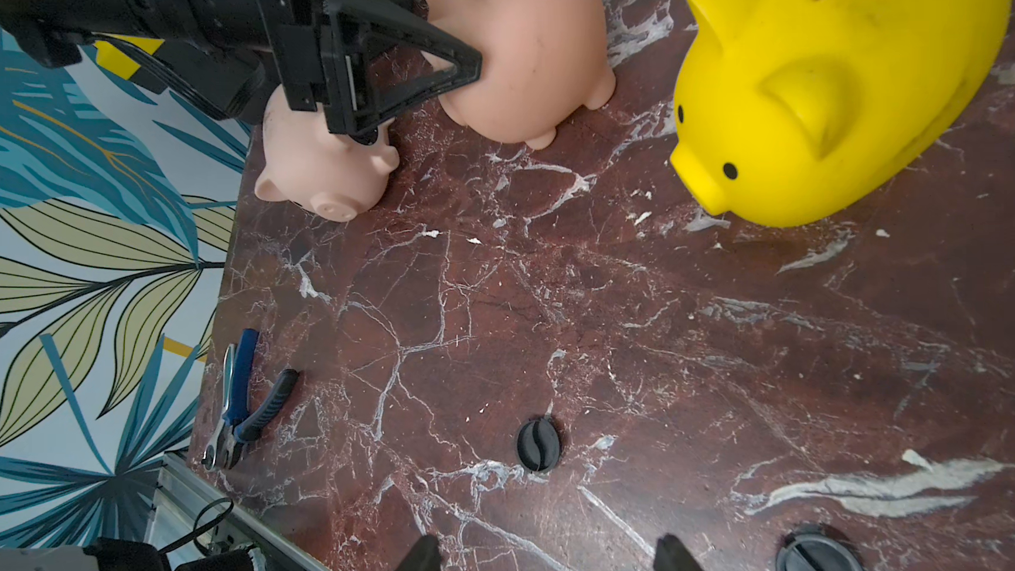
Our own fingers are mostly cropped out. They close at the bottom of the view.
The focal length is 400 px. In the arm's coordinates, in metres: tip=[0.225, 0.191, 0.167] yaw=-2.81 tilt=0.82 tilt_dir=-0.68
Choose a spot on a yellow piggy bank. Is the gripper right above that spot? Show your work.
Yellow piggy bank: at (829, 77)
Going straight down, the gripper lands at: (680, 478)
Gap right in the image ~ 0.076 m
Gap up in the image ~ 0.130 m
Image right, in the arm's axes = (cos(yaw), sin(yaw)) = (cos(-2.81), sin(-2.81)) = (-0.946, -0.326)
Image up, in the arm's axes = (-sin(yaw), cos(yaw)) = (0.326, -0.946)
Move = gap right * image right + gap up * image up = 0.076 * (-0.946, -0.326) + 0.130 * (0.326, -0.946) = (-0.030, -0.148) m
New position = tip + move = (0.225, 0.191) + (-0.030, -0.148) = (0.195, 0.043) m
Length of the move = sqrt((-0.030)**2 + (-0.148)**2) = 0.151 m
Lined up (within 0.02 m)? 0.151 >= 0.02, so no
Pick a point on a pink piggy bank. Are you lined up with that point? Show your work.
Pink piggy bank: at (325, 172)
Going straight down, the gripper lands at: (680, 478)
Gap right in the image ~ -0.260 m
Gap up in the image ~ 0.218 m
Image right, in the arm's axes = (cos(yaw), sin(yaw)) = (cos(-2.81), sin(-2.81)) = (-0.946, -0.326)
Image up, in the arm's axes = (-sin(yaw), cos(yaw)) = (0.326, -0.946)
Move = gap right * image right + gap up * image up = -0.260 * (-0.946, -0.326) + 0.218 * (0.326, -0.946) = (0.317, -0.121) m
New position = tip + move = (0.225, 0.191) + (0.317, -0.121) = (0.542, 0.070) m
Length of the move = sqrt(0.317**2 + (-0.121)**2) = 0.339 m
Lined up (within 0.02 m)? 0.339 >= 0.02, so no
